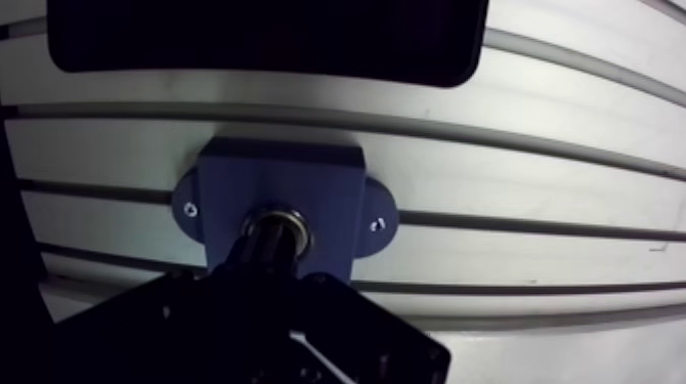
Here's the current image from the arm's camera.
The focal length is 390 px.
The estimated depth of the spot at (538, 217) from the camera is 21 cm.
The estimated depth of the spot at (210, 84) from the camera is 17 cm.
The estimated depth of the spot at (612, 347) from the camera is 26 cm.
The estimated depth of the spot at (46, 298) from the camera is 22 cm.
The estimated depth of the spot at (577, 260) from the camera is 23 cm.
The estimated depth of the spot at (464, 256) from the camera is 22 cm.
